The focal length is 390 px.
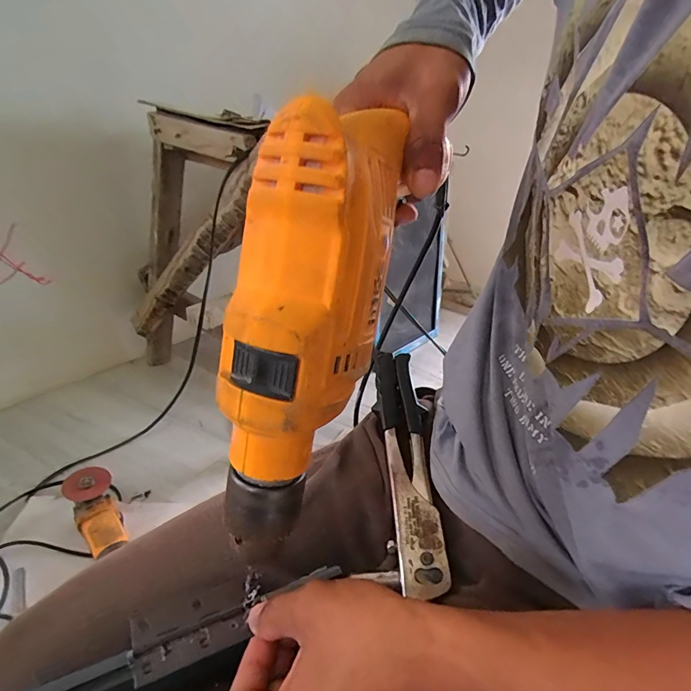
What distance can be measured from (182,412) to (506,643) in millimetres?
1075

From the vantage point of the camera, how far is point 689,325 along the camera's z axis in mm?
134

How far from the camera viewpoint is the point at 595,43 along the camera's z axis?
0.177m

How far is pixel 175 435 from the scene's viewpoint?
1.079m

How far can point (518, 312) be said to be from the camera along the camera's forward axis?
0.278 meters

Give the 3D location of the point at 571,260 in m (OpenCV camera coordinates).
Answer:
(0.112, -0.042, 0.192)

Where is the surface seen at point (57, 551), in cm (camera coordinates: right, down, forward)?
(-54.7, 39.1, 73.5)

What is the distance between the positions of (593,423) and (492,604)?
171mm

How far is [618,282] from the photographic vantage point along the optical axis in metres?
0.161

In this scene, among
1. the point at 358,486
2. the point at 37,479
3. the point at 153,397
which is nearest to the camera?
the point at 358,486

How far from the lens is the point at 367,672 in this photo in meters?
0.174

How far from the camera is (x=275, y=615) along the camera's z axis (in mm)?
214

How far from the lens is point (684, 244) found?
131mm

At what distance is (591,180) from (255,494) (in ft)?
0.692

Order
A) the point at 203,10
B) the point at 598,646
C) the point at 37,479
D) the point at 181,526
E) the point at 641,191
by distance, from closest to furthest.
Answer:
the point at 641,191 < the point at 598,646 < the point at 181,526 < the point at 203,10 < the point at 37,479

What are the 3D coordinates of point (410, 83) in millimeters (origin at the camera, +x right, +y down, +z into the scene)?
(36, -147, 217)

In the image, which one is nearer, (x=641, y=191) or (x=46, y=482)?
(x=641, y=191)

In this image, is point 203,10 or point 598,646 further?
point 203,10

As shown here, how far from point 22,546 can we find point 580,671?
914 millimetres

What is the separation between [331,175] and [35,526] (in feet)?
3.031

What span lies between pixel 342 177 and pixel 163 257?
1.152 metres

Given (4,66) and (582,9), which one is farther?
(4,66)

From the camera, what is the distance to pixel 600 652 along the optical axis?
6.41 inches
